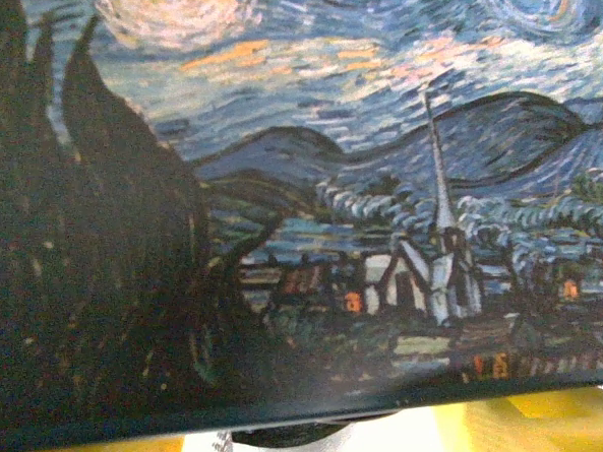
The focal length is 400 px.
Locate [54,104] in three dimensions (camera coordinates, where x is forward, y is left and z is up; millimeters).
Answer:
(52, 33, 16)

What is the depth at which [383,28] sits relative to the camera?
6.1 cm

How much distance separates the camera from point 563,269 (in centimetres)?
6.1

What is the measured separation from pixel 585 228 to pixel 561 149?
0.044ft

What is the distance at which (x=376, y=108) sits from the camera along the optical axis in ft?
0.19

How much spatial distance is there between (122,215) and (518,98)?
64 mm

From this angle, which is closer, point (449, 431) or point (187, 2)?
point (187, 2)

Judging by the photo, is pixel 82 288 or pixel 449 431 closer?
pixel 82 288

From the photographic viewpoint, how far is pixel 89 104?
0.172 feet

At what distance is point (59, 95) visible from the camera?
0.05 m

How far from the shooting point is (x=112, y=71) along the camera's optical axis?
0.05 metres

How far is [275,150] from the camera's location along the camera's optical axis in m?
0.06

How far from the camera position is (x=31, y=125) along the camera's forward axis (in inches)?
2.02

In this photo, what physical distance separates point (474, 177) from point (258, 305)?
0.124ft

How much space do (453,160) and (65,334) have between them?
0.194 ft

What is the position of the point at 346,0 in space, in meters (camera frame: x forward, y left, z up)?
(0.060, -0.007, 0.035)

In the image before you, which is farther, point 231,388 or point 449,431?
point 449,431

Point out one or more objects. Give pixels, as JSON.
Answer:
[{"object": "padlock", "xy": [290, 439]}]
